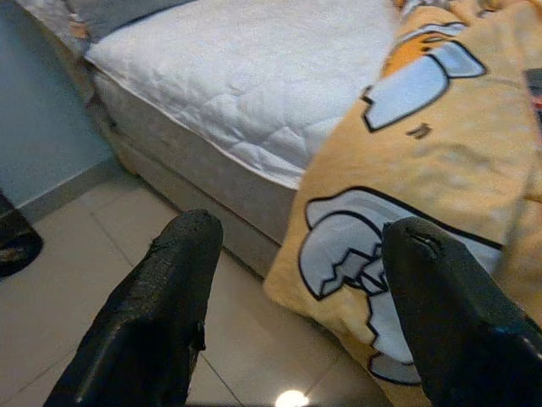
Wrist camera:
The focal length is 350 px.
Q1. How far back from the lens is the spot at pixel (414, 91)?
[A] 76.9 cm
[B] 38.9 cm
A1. [B]

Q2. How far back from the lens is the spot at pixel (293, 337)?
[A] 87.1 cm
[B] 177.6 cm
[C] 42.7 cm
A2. [A]

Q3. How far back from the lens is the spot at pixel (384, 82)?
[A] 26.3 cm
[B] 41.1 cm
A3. [B]

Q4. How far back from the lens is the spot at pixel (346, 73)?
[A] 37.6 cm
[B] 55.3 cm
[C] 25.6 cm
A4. [B]

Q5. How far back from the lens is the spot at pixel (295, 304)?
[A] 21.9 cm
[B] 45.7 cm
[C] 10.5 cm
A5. [B]

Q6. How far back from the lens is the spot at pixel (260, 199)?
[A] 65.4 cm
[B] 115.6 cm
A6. [A]

